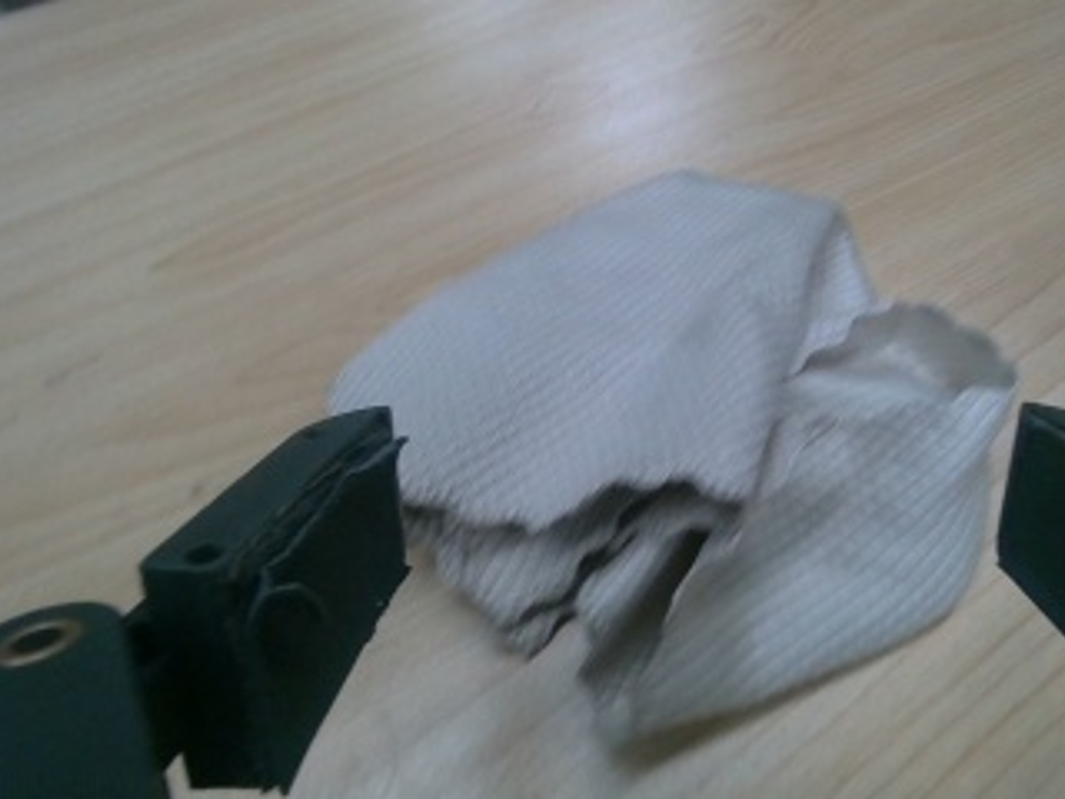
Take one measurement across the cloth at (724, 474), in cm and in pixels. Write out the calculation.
Real size ≈ 12.5 cm
Edges: (568, 220), (843, 668)
Size in the image = √((843 − 568)² + (668 − 220)²) = 526 px
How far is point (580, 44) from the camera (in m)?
0.27
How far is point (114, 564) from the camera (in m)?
0.15
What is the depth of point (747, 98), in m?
0.24
